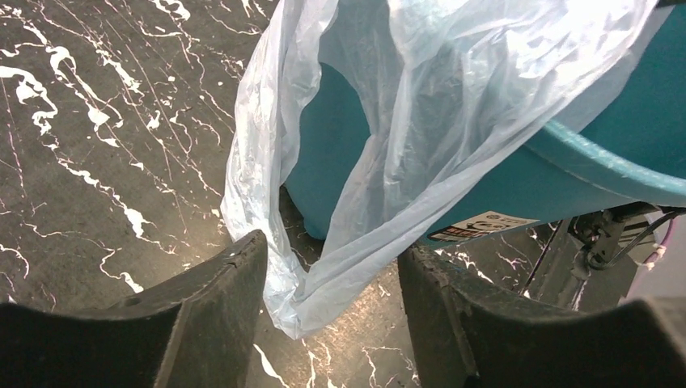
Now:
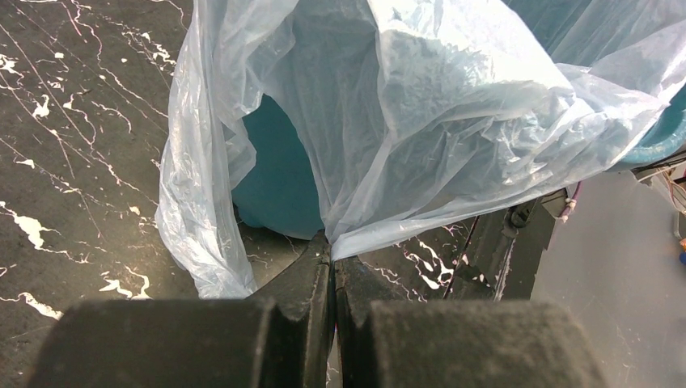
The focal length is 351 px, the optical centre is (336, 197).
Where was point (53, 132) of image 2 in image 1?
[160, 141]
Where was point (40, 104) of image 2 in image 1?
[153, 118]
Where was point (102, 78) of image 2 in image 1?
[201, 97]
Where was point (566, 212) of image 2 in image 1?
[653, 258]
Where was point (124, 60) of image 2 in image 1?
[220, 83]
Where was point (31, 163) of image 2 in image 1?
[141, 166]
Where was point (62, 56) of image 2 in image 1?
[174, 79]
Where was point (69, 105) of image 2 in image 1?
[174, 120]
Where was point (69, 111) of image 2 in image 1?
[174, 125]
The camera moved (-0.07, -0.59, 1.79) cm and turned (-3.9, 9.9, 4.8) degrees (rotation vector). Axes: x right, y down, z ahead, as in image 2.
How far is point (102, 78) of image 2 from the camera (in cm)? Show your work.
Same point in image 1: (201, 97)
Lens distortion: small
Corrected for the turn = (201, 97) rotated by (3.9, -9.9, -4.8) degrees = (111, 76)
Shift in x = 111 - 102 = 9 px, too small to triangulate
Depth ≈ 31.3 cm
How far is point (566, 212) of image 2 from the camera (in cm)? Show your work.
Same point in image 1: (653, 258)
Lens distortion: small
Corrected for the turn = (653, 258) rotated by (3.9, -9.9, -4.8) degrees = (558, 207)
Shift in x = 558 - 566 = -8 px, too small to triangulate
Depth ≈ 55.7 cm
